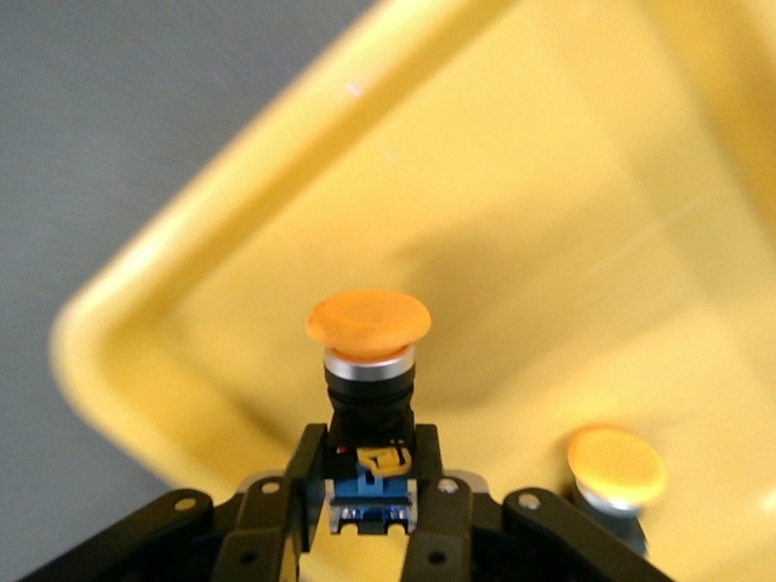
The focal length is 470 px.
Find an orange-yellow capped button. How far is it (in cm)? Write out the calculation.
Location: (366, 352)
Edges: (306, 327), (429, 327)
Size in pixels = 429 − 306 = 123 px
True size ≈ 3.8 cm
Depth = focal length × true size / size in pixels = 470 × 3.8 / 123 = 14.5 cm
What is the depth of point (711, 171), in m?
0.176
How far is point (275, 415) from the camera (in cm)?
21.3
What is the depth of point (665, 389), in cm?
21.2
